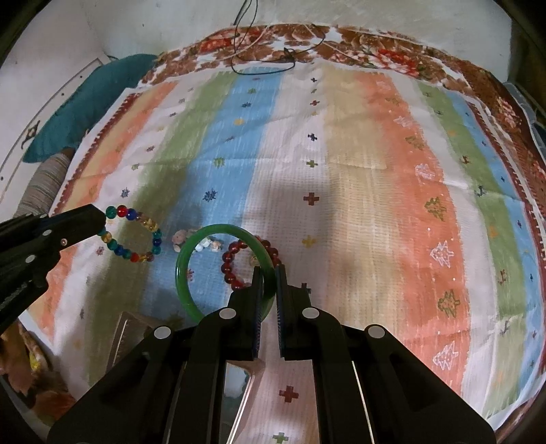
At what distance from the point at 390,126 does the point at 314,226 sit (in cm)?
26.0

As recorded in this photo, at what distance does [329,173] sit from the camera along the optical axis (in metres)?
0.275

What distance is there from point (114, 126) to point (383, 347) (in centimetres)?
76.1

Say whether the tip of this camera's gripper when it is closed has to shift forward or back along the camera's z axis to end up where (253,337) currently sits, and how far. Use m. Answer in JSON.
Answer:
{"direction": "back", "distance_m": 0.061}

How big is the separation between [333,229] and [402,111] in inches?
13.18

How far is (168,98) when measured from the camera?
0.466m

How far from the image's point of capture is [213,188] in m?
0.293

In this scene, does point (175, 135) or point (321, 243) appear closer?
point (321, 243)

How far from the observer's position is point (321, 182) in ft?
0.891

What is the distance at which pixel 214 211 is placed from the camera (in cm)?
27.5

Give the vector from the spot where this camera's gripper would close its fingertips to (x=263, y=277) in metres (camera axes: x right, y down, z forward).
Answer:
(-0.006, -0.006, -0.015)

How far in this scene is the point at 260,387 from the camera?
0.547 ft

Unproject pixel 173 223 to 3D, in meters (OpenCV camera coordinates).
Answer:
(-0.139, 0.000, 0.274)

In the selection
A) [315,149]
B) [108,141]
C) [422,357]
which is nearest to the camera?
[422,357]

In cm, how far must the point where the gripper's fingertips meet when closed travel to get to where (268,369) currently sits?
12.2

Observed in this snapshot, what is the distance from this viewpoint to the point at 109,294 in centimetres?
22.5

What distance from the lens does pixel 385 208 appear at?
243mm

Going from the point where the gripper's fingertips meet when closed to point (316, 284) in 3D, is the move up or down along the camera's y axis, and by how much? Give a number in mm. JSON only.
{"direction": "down", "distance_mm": 28}

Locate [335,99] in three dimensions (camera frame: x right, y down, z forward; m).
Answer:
(0.129, -0.252, 0.363)

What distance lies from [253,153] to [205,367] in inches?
11.86

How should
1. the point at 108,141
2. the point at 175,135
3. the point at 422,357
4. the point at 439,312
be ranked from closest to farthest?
the point at 422,357 < the point at 439,312 < the point at 175,135 < the point at 108,141

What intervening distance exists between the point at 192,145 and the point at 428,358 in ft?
1.578

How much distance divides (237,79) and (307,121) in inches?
10.96

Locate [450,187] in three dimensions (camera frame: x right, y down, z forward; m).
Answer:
(0.289, -0.058, 0.247)

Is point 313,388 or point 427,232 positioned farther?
point 427,232

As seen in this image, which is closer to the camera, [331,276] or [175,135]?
[331,276]

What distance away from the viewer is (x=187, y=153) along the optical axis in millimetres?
340
